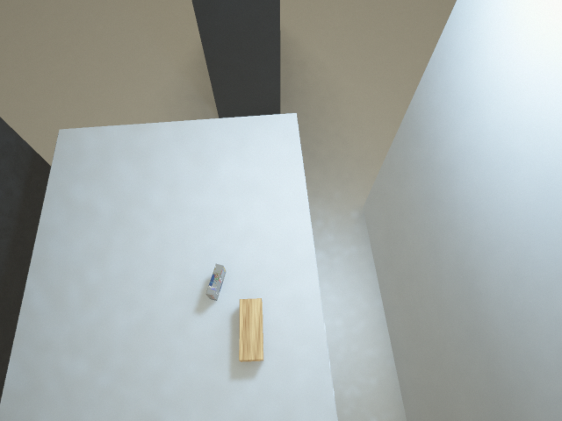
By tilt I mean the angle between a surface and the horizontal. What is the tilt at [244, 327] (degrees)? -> 1
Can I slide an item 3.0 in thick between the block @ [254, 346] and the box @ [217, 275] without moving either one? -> no
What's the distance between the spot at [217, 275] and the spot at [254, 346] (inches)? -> 5.9
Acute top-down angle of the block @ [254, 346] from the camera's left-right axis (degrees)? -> 87
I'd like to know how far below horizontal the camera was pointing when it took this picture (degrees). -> 64
